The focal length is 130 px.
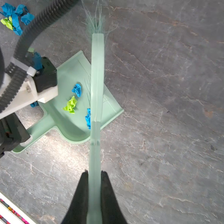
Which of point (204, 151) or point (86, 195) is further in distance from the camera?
point (204, 151)

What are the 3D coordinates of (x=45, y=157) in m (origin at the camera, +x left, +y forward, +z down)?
(0.147, 0.261, 0.093)

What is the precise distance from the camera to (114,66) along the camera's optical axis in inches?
10.41

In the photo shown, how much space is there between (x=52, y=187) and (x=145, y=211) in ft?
0.66

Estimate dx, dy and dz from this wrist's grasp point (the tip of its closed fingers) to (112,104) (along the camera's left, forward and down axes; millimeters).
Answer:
(-14, 173, -62)

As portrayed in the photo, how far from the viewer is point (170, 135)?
279 mm

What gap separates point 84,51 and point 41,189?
300mm

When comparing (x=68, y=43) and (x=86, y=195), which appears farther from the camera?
(x=68, y=43)

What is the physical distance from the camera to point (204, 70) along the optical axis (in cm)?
27.9

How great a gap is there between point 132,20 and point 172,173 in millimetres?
305

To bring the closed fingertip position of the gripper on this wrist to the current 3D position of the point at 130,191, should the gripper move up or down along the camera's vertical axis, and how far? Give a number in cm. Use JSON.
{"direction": "down", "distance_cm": 10.9}

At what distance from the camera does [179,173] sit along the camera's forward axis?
0.932 ft

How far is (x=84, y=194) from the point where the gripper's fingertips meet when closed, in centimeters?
2.4

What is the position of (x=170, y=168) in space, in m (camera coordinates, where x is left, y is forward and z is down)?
(-0.116, 0.282, 0.108)

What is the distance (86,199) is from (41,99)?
5.37 inches

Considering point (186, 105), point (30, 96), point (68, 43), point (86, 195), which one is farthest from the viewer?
point (186, 105)

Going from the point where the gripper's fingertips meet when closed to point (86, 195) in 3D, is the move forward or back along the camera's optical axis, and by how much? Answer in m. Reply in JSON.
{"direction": "back", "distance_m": 0.023}

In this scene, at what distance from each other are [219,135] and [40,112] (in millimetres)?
371

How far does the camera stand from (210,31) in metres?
0.28

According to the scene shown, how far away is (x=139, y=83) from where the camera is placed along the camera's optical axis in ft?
0.89

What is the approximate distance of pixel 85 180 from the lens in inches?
3.19

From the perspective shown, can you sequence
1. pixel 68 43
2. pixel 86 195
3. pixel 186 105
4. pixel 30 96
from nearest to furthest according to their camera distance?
1. pixel 86 195
2. pixel 30 96
3. pixel 68 43
4. pixel 186 105

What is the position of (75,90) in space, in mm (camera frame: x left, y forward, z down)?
(79, 256, -42)

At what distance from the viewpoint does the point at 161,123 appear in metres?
0.28

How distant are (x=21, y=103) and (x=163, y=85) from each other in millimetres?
254

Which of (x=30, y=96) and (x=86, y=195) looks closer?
(x=86, y=195)

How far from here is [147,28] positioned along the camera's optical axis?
0.27 metres
